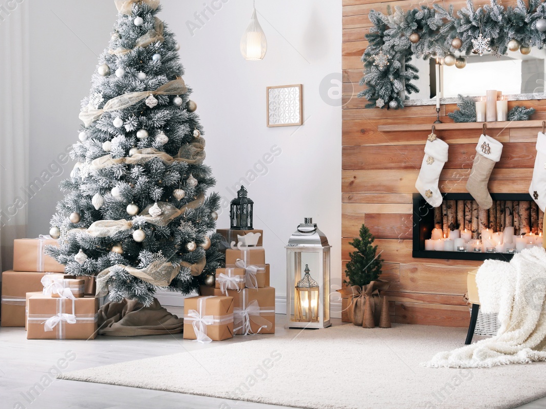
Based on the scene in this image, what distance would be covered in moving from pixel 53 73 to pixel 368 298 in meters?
2.67

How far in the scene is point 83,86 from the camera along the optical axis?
17.4ft

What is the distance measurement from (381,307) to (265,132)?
5.21 feet

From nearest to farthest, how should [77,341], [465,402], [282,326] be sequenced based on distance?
[465,402] → [77,341] → [282,326]

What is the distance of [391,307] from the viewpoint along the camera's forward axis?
487 centimetres

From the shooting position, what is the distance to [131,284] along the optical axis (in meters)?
4.02

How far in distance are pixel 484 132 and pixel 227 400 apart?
270cm

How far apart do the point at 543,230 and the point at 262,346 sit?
5.61 feet

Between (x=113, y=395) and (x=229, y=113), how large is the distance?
3.15 m

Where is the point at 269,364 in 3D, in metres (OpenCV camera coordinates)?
(-0.02, 0.73, 3.31)

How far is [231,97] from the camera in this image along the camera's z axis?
216 inches

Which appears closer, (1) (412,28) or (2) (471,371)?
(2) (471,371)

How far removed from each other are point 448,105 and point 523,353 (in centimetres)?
183

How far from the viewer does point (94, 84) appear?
4.23 metres

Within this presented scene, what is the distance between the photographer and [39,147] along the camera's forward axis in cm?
493

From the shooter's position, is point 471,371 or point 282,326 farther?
point 282,326

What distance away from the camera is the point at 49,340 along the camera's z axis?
3.89 metres

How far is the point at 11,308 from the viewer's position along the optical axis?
4.26 meters

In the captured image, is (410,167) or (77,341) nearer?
(77,341)

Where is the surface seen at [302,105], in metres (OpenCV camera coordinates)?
(0.21, -0.71, 5.24)

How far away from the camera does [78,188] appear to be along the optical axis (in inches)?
166

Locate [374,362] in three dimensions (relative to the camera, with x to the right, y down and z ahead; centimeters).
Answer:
(47, 74, 341)

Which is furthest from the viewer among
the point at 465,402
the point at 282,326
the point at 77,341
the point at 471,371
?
the point at 282,326
